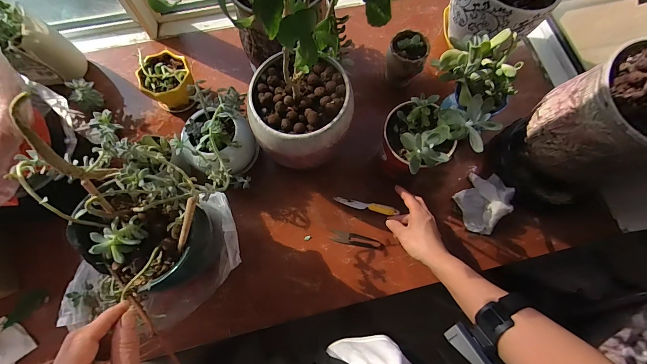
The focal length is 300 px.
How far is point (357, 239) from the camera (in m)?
0.59
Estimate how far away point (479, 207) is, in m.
0.57
